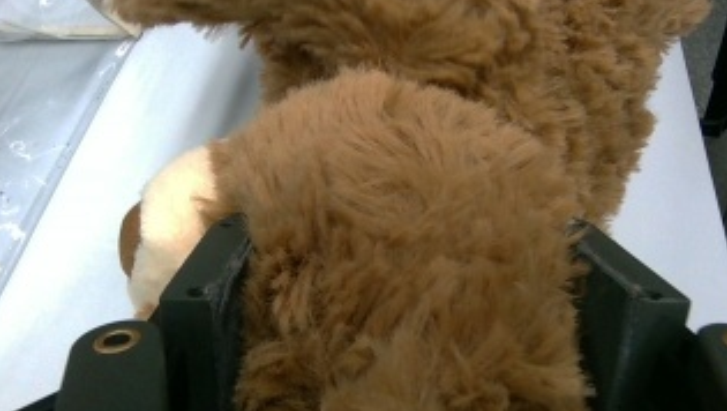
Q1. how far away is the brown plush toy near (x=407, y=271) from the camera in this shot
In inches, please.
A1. 3.1 in

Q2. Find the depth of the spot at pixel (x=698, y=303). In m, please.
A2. 0.180 m

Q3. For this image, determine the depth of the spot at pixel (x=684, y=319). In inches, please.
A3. 2.8 in

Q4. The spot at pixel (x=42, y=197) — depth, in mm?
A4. 249 mm

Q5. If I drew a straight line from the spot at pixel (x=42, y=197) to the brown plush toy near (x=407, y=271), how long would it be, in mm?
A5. 241 mm

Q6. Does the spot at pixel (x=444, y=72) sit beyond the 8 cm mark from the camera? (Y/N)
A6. Y

